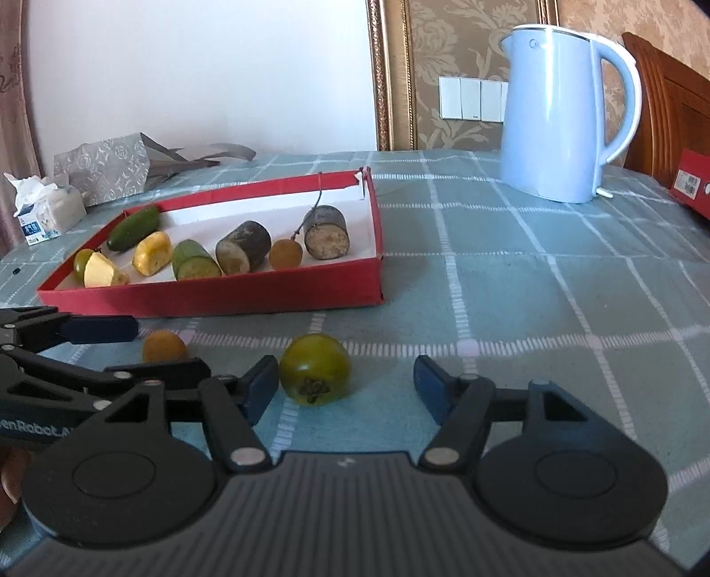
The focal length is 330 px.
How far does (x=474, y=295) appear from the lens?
216mm

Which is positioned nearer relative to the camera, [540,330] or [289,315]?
[540,330]

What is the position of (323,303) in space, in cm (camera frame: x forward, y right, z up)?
(21.1, -1.4, -1.5)

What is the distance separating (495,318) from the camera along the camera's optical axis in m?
0.20

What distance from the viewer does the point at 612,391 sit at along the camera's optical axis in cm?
13.2

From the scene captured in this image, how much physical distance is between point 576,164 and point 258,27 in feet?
2.37

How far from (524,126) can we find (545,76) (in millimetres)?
77

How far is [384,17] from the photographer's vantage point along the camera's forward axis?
19.23 inches

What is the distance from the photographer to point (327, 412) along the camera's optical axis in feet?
0.50

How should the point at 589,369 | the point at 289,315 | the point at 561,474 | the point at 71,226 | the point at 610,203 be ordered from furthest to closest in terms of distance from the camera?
the point at 71,226
the point at 610,203
the point at 289,315
the point at 589,369
the point at 561,474

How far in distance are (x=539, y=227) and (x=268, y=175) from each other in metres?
0.41

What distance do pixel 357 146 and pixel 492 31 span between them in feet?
1.38

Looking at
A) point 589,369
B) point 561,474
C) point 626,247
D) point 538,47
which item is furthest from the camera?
point 538,47

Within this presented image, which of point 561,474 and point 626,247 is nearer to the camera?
point 561,474

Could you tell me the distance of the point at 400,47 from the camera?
0.52 m

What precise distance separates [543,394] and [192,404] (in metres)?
0.10

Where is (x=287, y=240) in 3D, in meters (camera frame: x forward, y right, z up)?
(0.246, -0.044, 0.030)

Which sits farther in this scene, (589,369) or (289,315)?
(289,315)

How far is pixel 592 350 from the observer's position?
0.521ft

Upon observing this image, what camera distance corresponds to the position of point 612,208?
329mm

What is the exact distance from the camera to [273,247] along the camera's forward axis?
0.25 m

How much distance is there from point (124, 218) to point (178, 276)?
0.23 metres

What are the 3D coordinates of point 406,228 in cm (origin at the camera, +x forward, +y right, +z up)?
(30.8, 5.8, 5.0)
